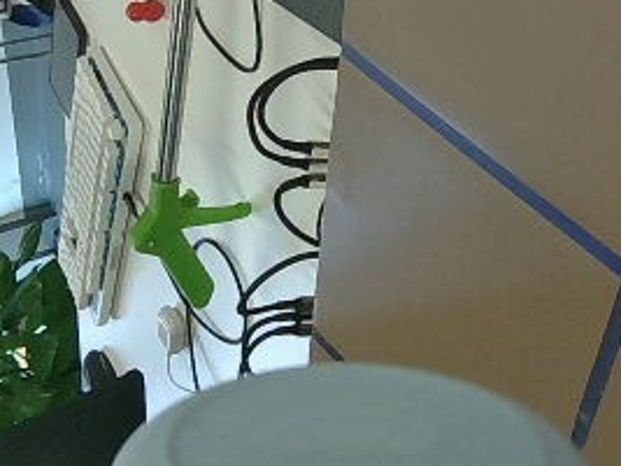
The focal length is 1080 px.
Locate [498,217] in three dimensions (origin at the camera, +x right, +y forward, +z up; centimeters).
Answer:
(10.0, 58.5, 0.8)

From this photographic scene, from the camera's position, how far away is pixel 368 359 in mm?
756

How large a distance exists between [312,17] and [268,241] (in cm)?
27.2

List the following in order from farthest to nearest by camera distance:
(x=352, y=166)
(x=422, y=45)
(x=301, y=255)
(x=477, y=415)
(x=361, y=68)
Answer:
1. (x=301, y=255)
2. (x=352, y=166)
3. (x=361, y=68)
4. (x=422, y=45)
5. (x=477, y=415)

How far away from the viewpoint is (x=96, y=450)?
3.362 feet

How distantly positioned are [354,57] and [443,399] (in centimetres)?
54.0

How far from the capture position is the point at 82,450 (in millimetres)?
1012

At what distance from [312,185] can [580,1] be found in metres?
0.358

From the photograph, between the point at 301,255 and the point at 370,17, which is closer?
the point at 370,17

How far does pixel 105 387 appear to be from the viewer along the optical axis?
0.987 metres

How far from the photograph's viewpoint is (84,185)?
1.319 m

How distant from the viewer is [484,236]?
1.965 feet

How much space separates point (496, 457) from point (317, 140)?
2.243 feet

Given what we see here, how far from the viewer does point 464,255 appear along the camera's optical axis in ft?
2.039

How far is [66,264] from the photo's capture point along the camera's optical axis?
1.509m

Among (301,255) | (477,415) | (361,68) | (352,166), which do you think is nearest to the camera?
(477,415)

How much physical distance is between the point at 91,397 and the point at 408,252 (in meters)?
0.424

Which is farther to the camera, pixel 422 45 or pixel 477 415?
pixel 422 45

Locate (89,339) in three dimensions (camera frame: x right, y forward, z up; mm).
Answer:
(-333, 1625, -160)

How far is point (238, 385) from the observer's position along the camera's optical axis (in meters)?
0.135

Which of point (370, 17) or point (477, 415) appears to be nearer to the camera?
point (477, 415)

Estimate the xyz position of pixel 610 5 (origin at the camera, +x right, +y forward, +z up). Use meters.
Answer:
(0.130, 0.474, 0.099)

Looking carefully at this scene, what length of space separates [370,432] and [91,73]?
1139mm
